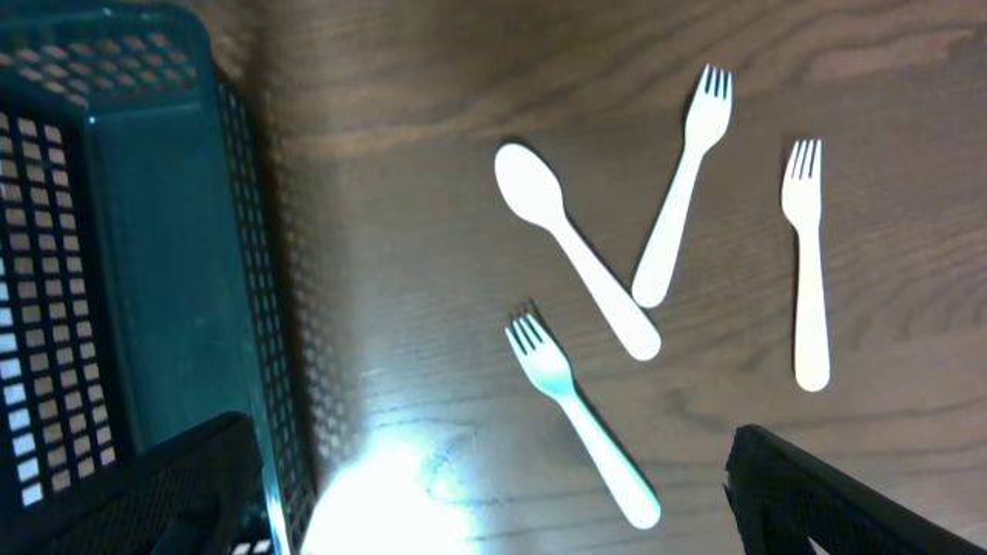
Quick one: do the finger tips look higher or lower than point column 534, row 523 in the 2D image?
higher

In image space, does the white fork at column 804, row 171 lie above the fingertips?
yes

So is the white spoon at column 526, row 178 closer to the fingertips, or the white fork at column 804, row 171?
the white spoon

